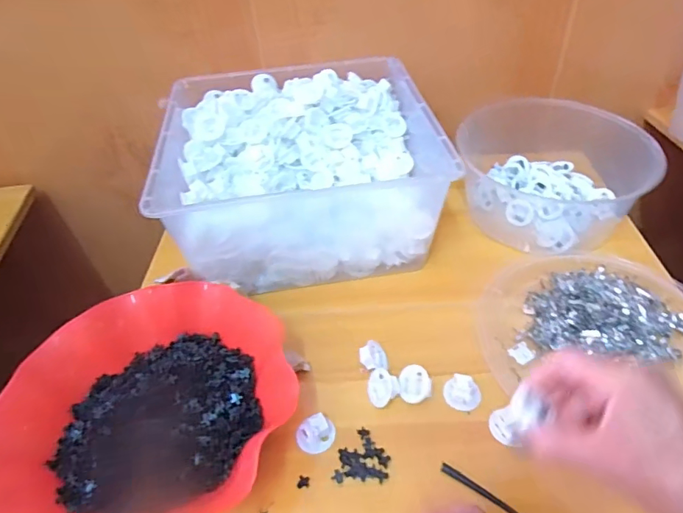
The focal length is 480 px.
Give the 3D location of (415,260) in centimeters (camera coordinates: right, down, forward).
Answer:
(8.4, 0.4, 53.1)

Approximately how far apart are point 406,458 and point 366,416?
0.048 m

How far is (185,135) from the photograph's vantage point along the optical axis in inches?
21.50

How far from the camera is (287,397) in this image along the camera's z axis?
378mm

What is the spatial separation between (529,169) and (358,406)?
395 mm

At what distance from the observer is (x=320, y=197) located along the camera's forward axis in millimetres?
515

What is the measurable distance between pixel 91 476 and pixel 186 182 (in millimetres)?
283

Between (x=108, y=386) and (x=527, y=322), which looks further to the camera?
(x=527, y=322)

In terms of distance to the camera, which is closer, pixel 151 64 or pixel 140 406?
pixel 140 406

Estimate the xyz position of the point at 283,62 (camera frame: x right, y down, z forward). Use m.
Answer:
(-0.074, -0.251, 0.612)

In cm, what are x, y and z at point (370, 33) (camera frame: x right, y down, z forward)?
(3.9, -29.6, 62.0)

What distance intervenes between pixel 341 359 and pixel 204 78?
38.0 centimetres

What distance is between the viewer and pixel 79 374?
41.9 centimetres

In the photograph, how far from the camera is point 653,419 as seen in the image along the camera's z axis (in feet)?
0.833

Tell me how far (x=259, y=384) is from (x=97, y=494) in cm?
13.6

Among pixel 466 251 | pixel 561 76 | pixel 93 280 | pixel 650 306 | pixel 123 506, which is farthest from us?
pixel 93 280

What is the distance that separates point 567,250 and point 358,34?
0.379 meters

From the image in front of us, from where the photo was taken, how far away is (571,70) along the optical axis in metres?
0.689

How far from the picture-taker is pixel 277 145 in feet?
1.824

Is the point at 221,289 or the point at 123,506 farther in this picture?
the point at 221,289

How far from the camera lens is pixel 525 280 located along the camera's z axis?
0.518m

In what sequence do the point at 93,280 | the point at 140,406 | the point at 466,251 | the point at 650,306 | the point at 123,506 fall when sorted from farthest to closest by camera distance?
the point at 93,280
the point at 466,251
the point at 650,306
the point at 140,406
the point at 123,506

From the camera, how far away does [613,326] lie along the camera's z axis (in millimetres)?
448
